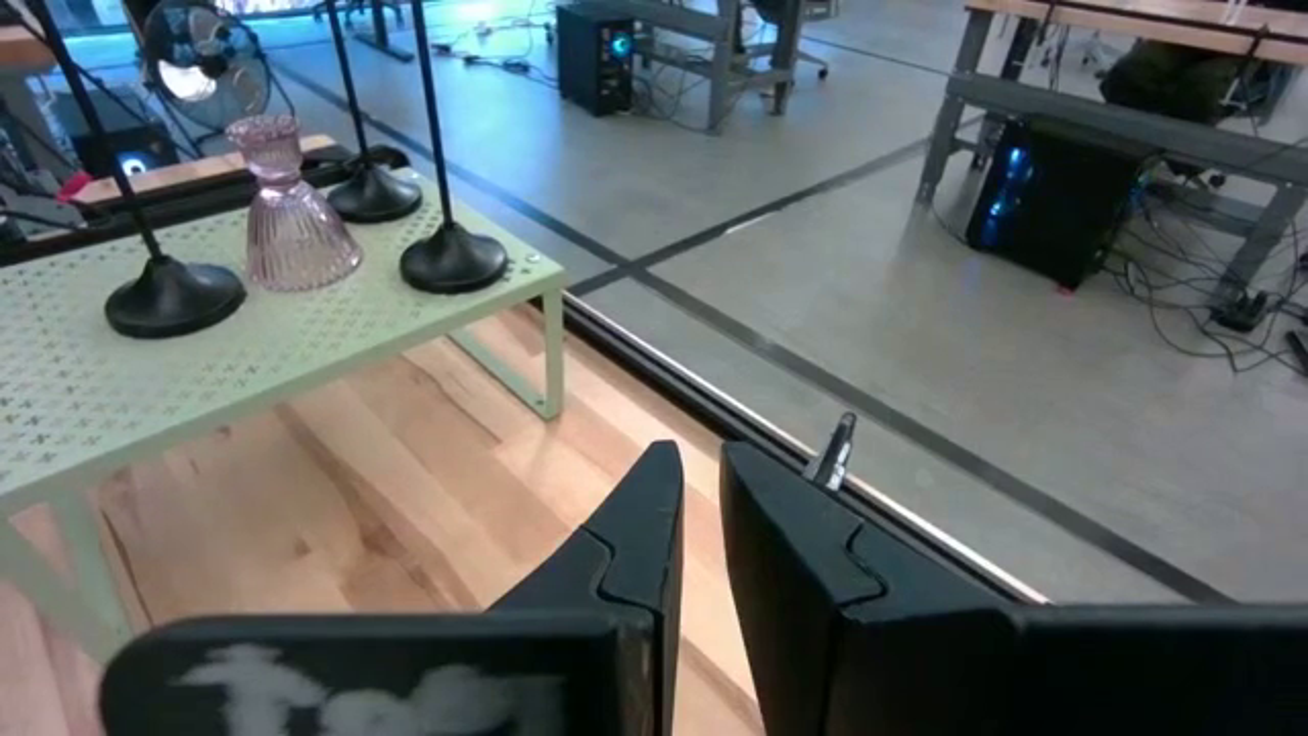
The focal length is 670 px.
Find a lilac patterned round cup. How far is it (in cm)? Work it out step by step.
Location: (301, 248)
Opposite edges: (282, 116), (308, 290)
Apparent size = √((308 - 282)² + (290 - 116)²) = 176 px
Real size ≈ 10.1 cm
Depth = focal length × real size / apparent size = 670 × 10.1 / 176 = 38.4 cm
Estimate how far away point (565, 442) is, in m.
0.505
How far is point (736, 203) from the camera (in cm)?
280.6
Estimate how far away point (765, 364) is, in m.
1.960
